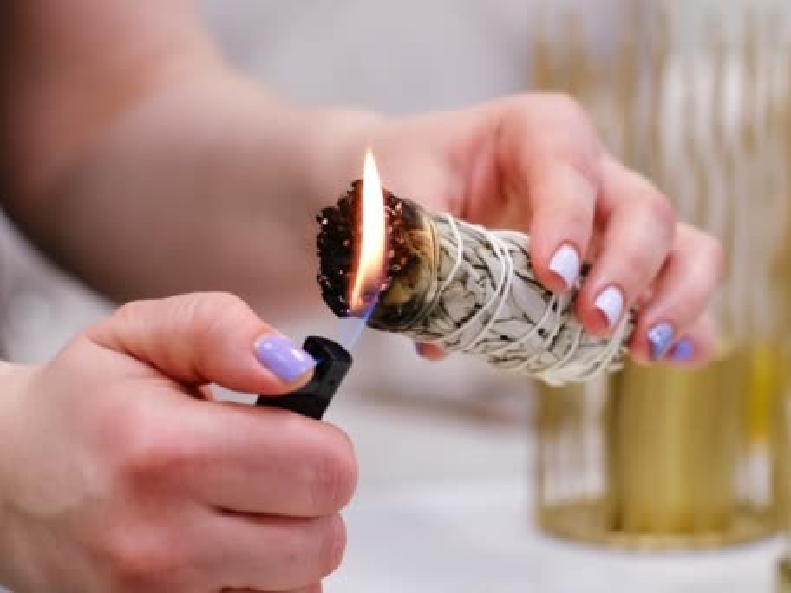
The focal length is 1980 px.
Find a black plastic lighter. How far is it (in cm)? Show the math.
Position in the image: (318, 382)
Edge pixels: (290, 410), (342, 347)
Size in the image = √((342 − 290)² + (410 − 347)²) = 82 px
True size ≈ 2.1 cm
Depth = focal length × true size ÷ size in the image = 1980 × 2.1 ÷ 82 = 50.7 cm
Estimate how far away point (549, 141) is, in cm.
73.9
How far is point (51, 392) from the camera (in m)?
0.531
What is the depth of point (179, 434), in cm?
50.9
